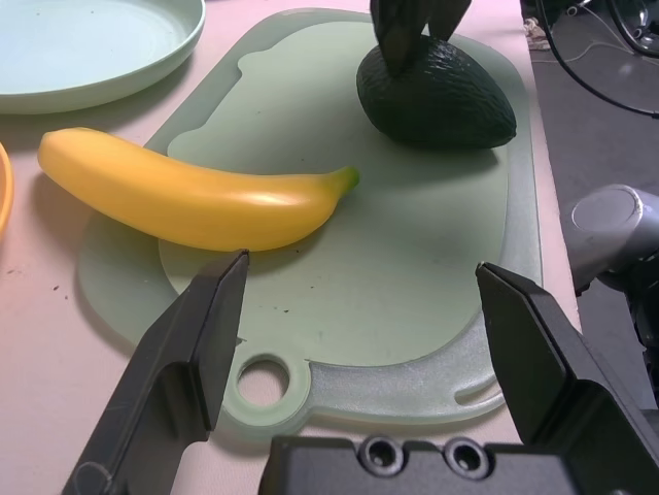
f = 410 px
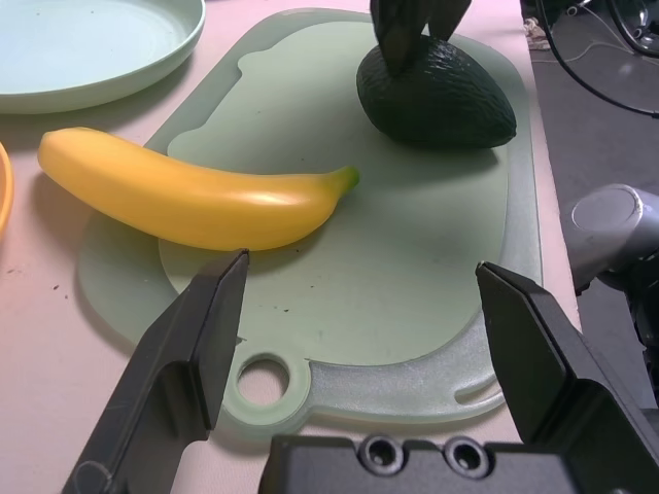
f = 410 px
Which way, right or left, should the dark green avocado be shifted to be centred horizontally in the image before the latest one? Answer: Left
